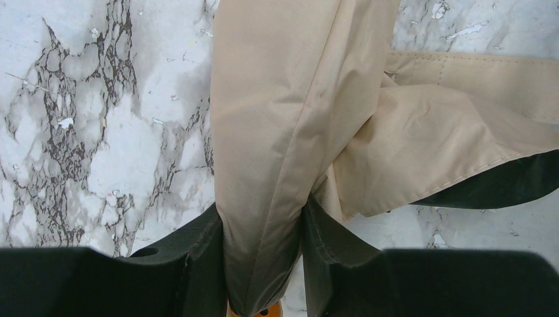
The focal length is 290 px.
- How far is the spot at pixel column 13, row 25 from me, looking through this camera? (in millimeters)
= 163
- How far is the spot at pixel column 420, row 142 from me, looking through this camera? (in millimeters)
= 106
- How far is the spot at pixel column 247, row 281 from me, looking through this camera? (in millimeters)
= 111
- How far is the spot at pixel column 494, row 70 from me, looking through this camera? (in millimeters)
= 143
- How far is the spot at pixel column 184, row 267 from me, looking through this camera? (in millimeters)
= 65
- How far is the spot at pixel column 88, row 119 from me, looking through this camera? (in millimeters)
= 168
